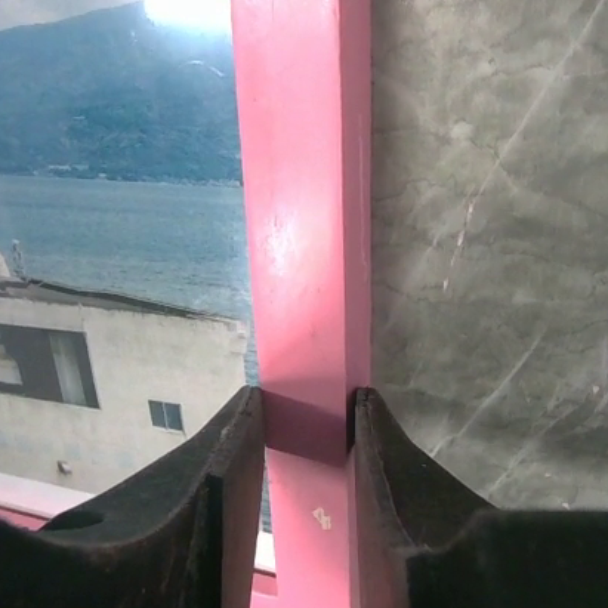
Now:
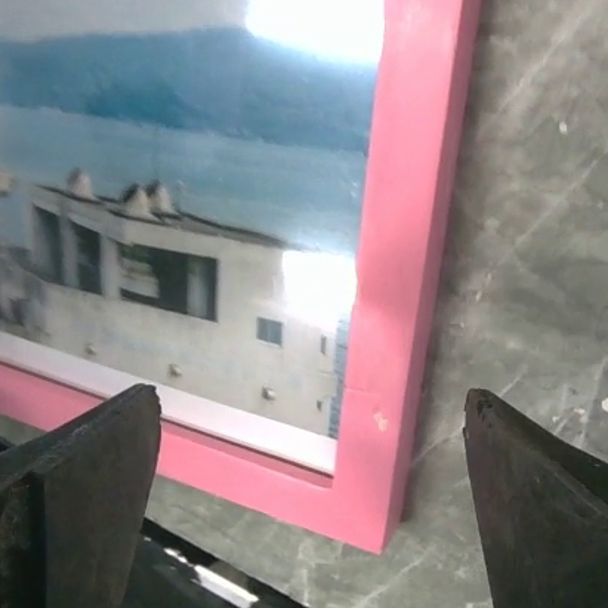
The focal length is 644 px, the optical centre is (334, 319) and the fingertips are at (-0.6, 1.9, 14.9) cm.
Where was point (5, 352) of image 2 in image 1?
out of view
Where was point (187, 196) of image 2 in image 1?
[27, 257]
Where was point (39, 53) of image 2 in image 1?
out of view
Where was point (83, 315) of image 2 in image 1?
out of view
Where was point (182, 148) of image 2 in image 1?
[6, 196]
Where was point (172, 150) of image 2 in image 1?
out of view
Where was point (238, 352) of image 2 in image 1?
[134, 443]
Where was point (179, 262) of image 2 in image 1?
[38, 340]
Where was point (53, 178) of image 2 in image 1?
out of view
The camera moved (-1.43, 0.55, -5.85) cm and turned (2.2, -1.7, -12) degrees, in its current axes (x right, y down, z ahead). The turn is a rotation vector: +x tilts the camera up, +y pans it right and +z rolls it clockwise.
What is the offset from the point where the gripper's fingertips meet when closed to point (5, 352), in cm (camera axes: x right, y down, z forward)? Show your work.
Same point in image 1: out of view, so can't triangulate
Depth: about 27.9 cm
Right of the camera = (x - centre x) * depth / focal length = (5 - 334) * 27.9 / 644 = -14.3 cm
Down from the camera = (y - centre y) * depth / focal length = (352 - 319) * 27.9 / 644 = 1.4 cm
Offset = (right, down, depth) - fingertips = (-14.3, 1.4, 27.9) - (-0.6, 1.9, 14.9) = (-13.7, -0.5, 13.0) cm
Would the fingertips close on that exact spot? no
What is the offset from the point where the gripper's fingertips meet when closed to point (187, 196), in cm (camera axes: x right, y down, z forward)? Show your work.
Same point in image 1: (27, 257)
Lens distortion: small
Corrected for the turn = (27, 257) rotated by (-2.2, 1.7, 12) degrees = (68, 223)
Shift in x = 68 - 187 = -119 px
Pixels from centre = 68 - 334 = -266 px
Depth = (focal length * move right - pixels from centre * move ahead) / shift = (644 * (-1.43) - (-266) * (-5.85)) / (-119) = (-920.92 - 1556.1) / (-119) = -2477.02 / (-119) = 20.8 cm
Right of the camera = (x - centre x) * depth / focal length = (187 - 334) * 20.8 / 644 = -4.7 cm
Down from the camera = (y - centre y) * depth / focal length = (196 - 319) * 20.8 / 644 = -4.0 cm
Offset = (right, down, depth) - fingertips = (-4.7, -4.0, 20.8) - (-0.6, 1.9, 14.9) = (-4.1, -5.9, 5.9) cm
Would the fingertips close on that exact spot? no
